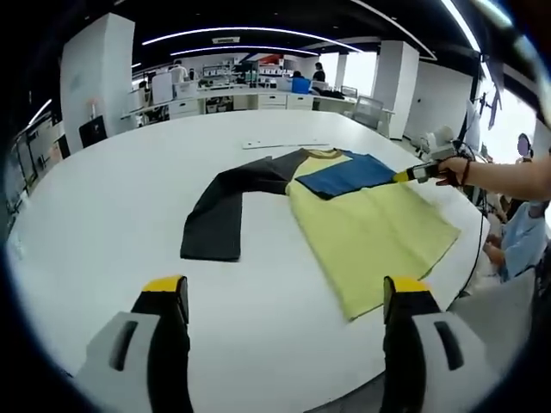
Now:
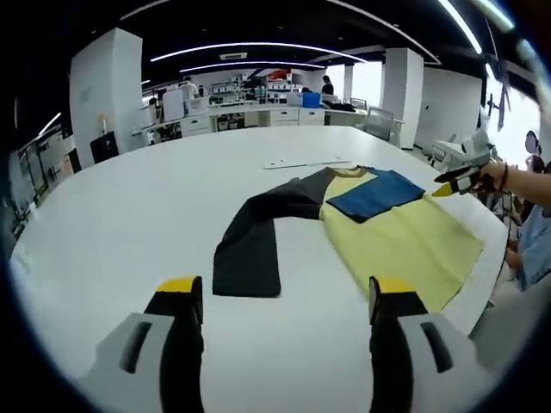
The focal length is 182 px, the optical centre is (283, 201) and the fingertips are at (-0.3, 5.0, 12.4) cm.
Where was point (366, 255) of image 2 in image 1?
[329, 232]
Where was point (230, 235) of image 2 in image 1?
[201, 205]
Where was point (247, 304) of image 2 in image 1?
[210, 267]
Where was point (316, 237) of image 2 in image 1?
[280, 211]
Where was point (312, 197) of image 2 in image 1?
[281, 174]
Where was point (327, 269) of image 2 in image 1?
[289, 241]
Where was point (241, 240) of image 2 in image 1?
[210, 210]
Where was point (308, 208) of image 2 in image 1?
[276, 184]
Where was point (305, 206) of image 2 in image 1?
[273, 182]
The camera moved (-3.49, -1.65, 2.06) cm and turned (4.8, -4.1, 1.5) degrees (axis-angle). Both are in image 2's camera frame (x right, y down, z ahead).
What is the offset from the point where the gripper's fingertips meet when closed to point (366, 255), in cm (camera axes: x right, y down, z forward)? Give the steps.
Same point in image 1: (329, 232)
Lens distortion: too large to triangulate
Estimated depth ≈ 24.6 cm
Right of the camera ≈ 12.4 cm
Down from the camera ≈ 8.1 cm
From the fingertips = (right, down, depth) - fingertips = (12.4, 8.1, 24.6) - (-0.3, 5.0, 12.4) = (12.7, 3.1, 12.2) cm
Would the fingertips close on that exact spot? no
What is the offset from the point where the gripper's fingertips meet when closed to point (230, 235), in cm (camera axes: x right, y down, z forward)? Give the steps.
Same point in image 1: (201, 205)
Lens distortion: too large to triangulate
Estimated depth ≈ 27.7 cm
Right of the camera ≈ -8.4 cm
Down from the camera ≈ 5.3 cm
From the fingertips = (right, down, depth) - fingertips = (-8.4, 5.3, 27.7) - (-0.3, 5.0, 12.4) = (-8.1, 0.3, 15.3) cm
Would the fingertips close on that exact spot? no
